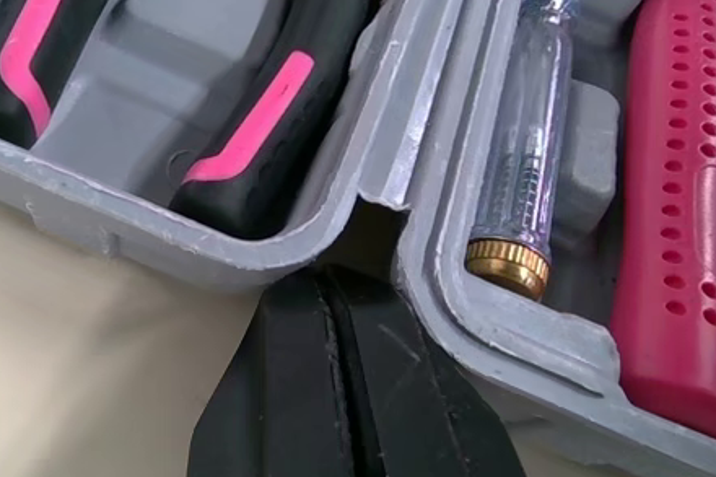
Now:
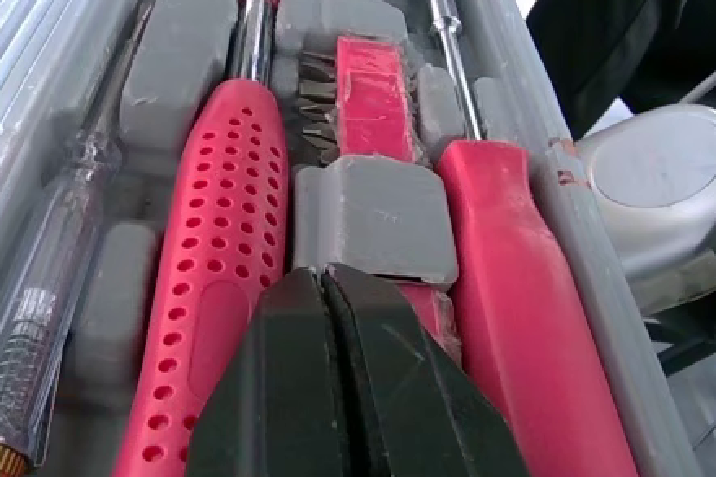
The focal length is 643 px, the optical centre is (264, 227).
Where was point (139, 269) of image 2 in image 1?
[614, 131]
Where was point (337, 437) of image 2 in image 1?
on the gripper
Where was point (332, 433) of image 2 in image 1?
on the gripper
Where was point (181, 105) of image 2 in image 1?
out of view
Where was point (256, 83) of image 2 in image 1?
out of view
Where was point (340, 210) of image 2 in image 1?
out of view
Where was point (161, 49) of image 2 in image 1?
out of view
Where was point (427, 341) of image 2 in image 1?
on the gripper
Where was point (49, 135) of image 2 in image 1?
out of view
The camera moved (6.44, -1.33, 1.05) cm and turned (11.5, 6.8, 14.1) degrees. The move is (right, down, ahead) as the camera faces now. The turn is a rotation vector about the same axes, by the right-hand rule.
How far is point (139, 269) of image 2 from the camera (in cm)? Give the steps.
Same point in image 1: (614, 131)
Lens distortion: small
Without the rotation = (614, 131) rotated by (-11.5, -6.8, -14.1) degrees = (499, 194)
Parallax in x = 499 - 139 = 360 px
Pixels from centre = 499 - 264 = 235 px
Depth = (focal length * move right - pixels from centre * move ahead) / parallax = (643 * 6.44 - 235 * 1.05) / 360 = (4140.92 - 246.75) / 360 = 3894.17 / 360 = 10.8 cm
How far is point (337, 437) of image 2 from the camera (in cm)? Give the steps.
Same point in image 1: it moves with the camera, so can't triangulate
Depth ≈ 5.9 cm
